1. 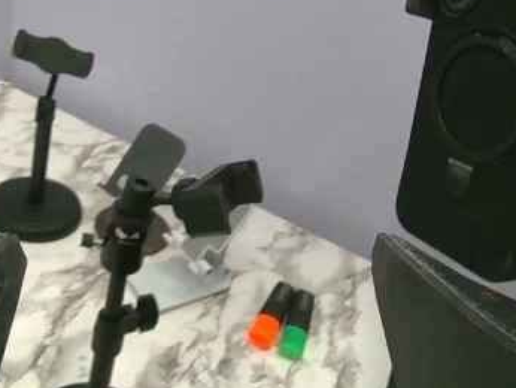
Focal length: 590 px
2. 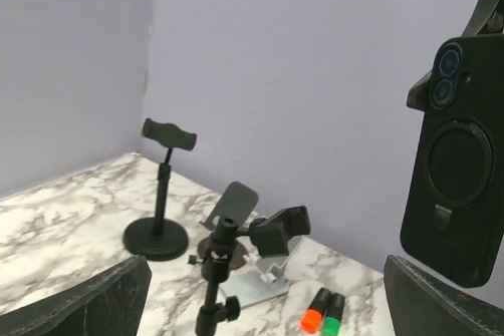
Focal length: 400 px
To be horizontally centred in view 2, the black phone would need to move left.
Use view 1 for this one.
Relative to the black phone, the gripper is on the left.
